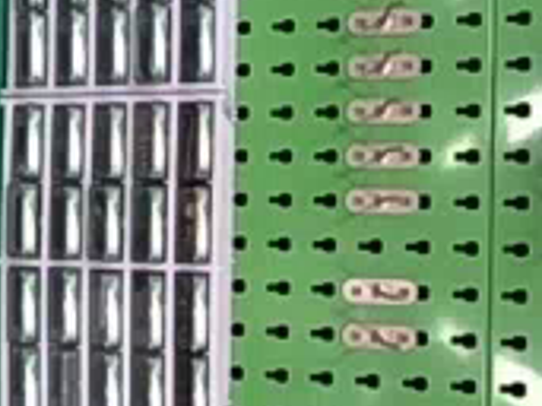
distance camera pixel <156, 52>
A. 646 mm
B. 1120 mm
A
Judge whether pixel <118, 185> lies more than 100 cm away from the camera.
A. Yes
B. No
B
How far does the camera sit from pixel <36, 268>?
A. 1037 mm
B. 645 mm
B
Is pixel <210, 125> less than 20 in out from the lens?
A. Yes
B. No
B
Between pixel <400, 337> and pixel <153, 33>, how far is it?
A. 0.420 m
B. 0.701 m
A
